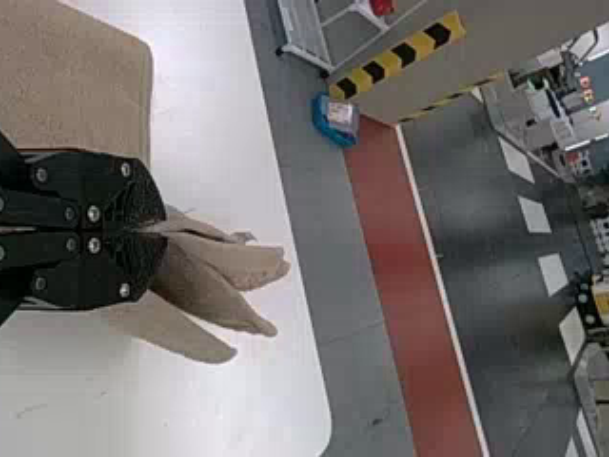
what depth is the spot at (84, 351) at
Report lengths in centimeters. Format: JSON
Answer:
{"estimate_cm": 32.9}
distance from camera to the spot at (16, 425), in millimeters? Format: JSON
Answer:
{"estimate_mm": 283}
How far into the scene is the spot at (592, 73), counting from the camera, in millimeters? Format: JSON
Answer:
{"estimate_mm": 11493}
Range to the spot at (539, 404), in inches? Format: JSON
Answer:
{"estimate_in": 158.0}
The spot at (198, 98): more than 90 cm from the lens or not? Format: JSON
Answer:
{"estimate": false}
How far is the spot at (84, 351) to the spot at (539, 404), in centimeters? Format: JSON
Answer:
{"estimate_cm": 472.5}
